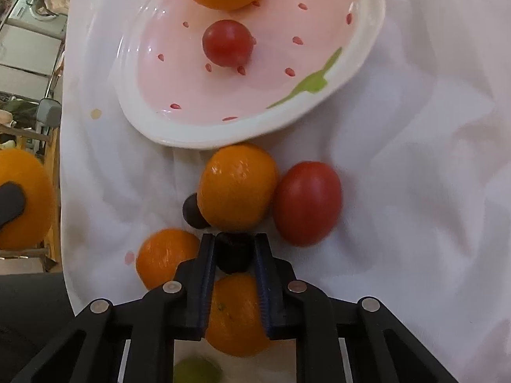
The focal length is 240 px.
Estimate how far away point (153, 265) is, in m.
0.125
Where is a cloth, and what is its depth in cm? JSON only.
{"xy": [439, 139], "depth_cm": 8.5}
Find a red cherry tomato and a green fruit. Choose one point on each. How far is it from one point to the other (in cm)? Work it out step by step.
Red cherry tomato: at (308, 194), depth: about 10.1 cm
Green fruit: at (197, 376), depth: about 11.5 cm
Gap in the image plane: about 13.1 cm
Depth gap = 11.5 - 10.1 = 1.4 cm
Straight-line distance = sqrt(gap in the image plane^2 + depth gap^2) = sqrt(13.1^2 + 1.4^2) = 13.2 cm
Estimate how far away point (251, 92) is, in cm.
14.6
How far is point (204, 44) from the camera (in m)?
0.140
